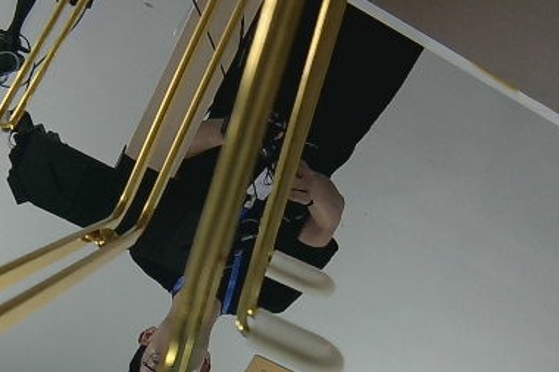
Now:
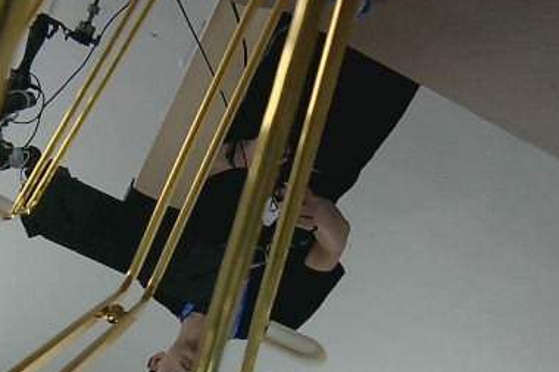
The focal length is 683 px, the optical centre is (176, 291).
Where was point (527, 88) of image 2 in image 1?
[546, 27]
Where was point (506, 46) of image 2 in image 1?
out of view
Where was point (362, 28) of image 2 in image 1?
out of view
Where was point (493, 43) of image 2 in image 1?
out of view
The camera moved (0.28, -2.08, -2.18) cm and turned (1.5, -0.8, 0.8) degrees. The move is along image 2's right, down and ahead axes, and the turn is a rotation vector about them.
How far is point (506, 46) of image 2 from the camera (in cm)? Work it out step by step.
Same point in image 1: out of view, so can't triangulate
Depth by eye ≈ 33.5 cm
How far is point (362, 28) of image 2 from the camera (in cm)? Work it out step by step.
Same point in image 1: out of view, so can't triangulate
Depth by eye ≈ 46.5 cm
